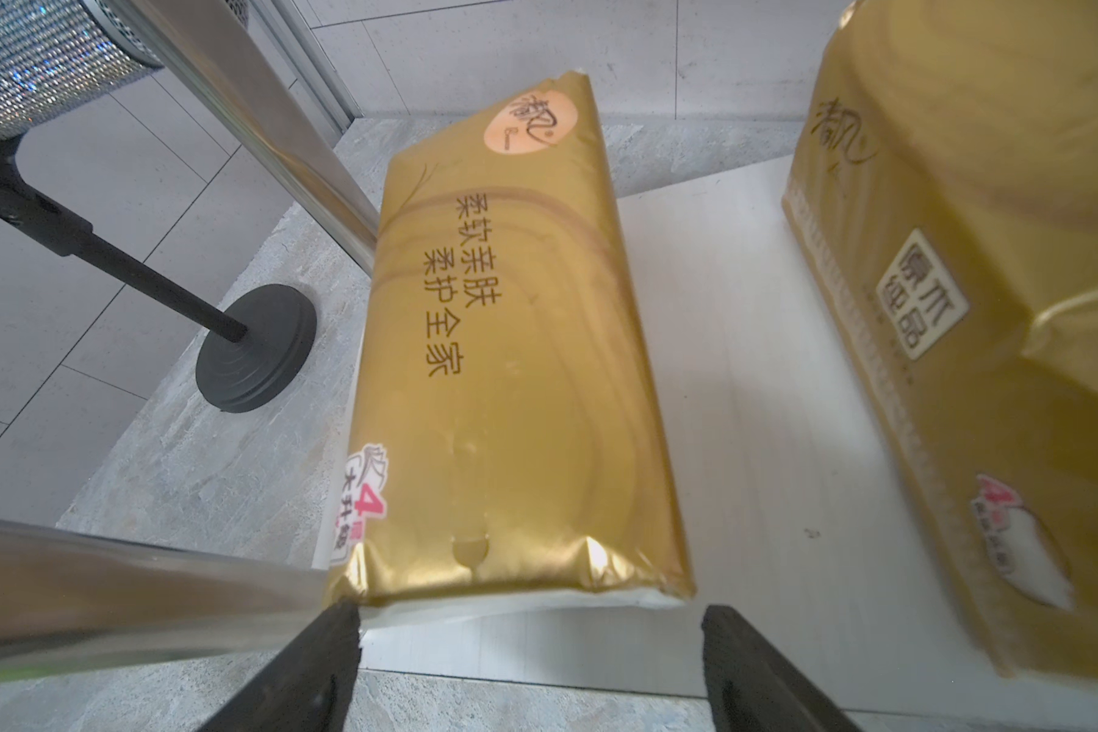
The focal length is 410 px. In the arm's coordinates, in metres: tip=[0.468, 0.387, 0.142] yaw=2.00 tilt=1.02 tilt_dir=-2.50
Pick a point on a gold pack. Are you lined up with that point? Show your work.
Gold pack: at (505, 380)
Spot straight below the gripper: (531, 620)
Offset right in the image ~ 0.002 m
Offset up in the image ~ 0.047 m
Image right, in the arm's axes = (cos(yaw), sin(yaw)) = (cos(2.00), sin(2.00)) = (-0.416, 0.909)
Image up, in the arm's axes = (-sin(yaw), cos(yaw)) = (-0.909, -0.416)
Move = offset right * image right + offset up * image up = 0.002 * (-0.416, 0.909) + 0.047 * (-0.909, -0.416) = (-0.044, -0.018) m
New position = tip + move = (0.468, 0.387) + (-0.044, -0.018) = (0.424, 0.369) m
Distance to move = sqrt((-0.044)**2 + (-0.018)**2) = 0.048 m
Lined up (within 0.02 m)? 0.048 >= 0.02, so no
